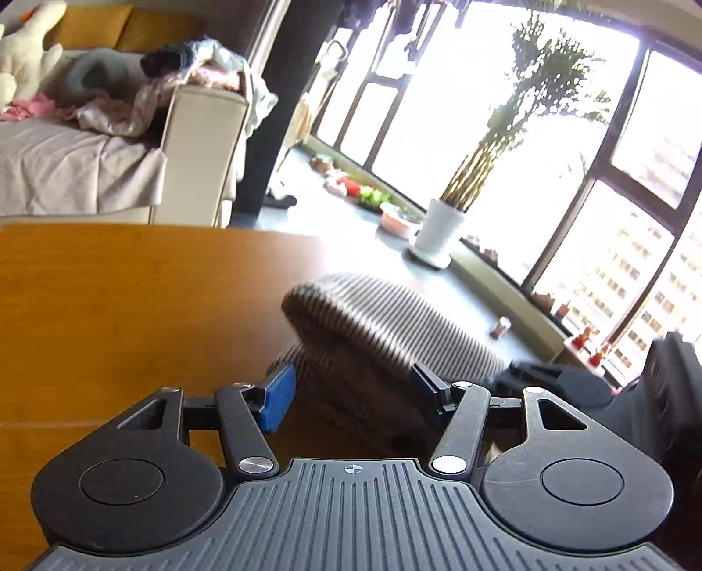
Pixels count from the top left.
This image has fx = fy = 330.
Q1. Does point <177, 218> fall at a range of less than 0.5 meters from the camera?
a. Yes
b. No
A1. b

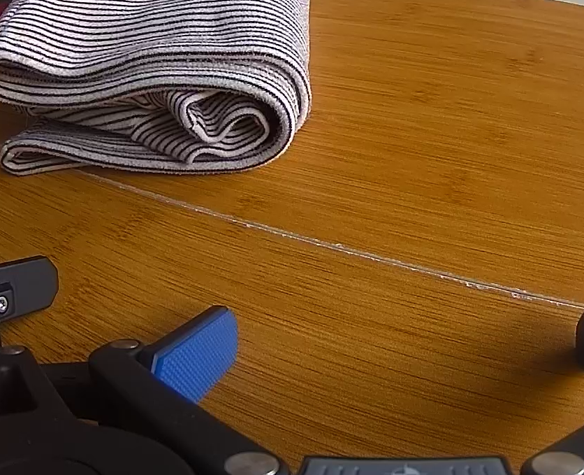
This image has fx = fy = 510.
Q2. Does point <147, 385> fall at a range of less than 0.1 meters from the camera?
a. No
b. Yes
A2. b

